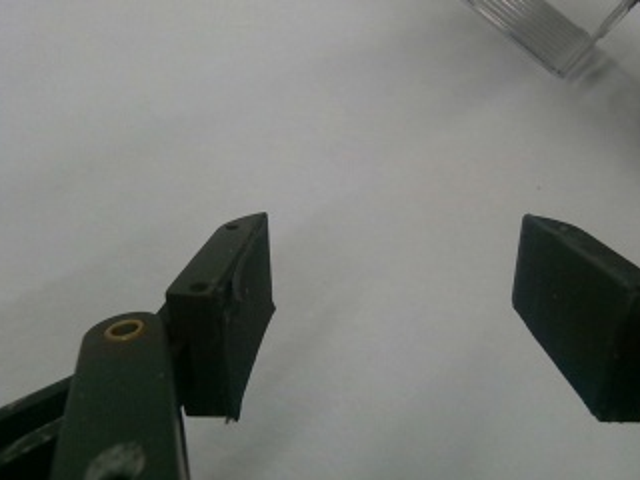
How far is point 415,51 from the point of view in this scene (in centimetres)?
27.3

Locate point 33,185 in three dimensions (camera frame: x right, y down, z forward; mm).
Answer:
(-103, -20, 163)

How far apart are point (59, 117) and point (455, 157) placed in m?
0.186

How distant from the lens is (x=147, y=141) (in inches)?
7.31

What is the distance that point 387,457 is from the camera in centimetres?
14.9

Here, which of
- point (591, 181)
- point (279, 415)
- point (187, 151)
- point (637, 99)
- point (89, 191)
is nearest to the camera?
point (279, 415)

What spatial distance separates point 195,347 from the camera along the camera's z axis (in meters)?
0.074

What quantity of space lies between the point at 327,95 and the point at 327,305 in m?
0.118

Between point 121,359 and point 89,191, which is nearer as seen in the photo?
point 121,359

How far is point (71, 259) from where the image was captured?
0.505ft

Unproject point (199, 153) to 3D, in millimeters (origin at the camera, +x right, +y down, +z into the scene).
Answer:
(-51, -37, 190)

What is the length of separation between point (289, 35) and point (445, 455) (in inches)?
8.80

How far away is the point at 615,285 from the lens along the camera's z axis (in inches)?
2.70

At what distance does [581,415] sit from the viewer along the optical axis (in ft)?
0.581

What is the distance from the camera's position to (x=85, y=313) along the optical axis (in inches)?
5.77

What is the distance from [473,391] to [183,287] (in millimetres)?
137

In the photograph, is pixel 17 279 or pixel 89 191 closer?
pixel 17 279

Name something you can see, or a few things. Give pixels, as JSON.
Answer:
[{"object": "clear ribbed plastic tray", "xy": [551, 31]}]
